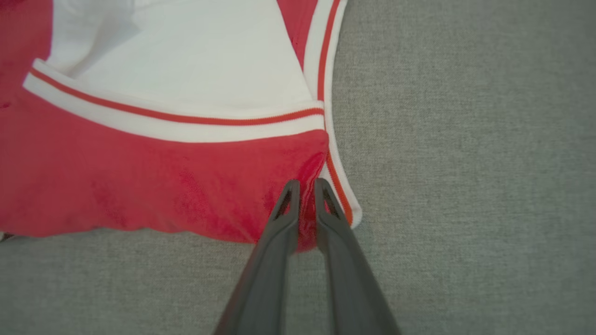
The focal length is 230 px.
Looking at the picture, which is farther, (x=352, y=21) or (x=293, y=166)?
(x=352, y=21)

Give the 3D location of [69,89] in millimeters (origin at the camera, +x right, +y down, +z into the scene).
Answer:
(-134, -45, 129)

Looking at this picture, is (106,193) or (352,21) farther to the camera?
(352,21)

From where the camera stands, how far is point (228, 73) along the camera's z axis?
0.430ft

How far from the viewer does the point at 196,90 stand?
13.0 centimetres

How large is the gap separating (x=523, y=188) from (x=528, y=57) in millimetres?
84

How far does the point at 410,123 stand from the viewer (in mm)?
127

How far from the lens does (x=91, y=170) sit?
0.119m

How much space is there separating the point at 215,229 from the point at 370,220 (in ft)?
0.261

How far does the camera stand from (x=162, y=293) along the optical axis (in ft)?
0.383

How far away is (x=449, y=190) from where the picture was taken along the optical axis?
4.73 inches

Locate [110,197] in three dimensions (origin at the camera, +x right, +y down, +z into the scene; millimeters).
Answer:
(-98, 17, 118)

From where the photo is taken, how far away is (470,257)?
11.6 centimetres

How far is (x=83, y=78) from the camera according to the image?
0.131 metres

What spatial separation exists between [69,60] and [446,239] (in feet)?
0.782

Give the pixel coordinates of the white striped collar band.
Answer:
(335, 176)

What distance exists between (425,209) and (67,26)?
0.237 m
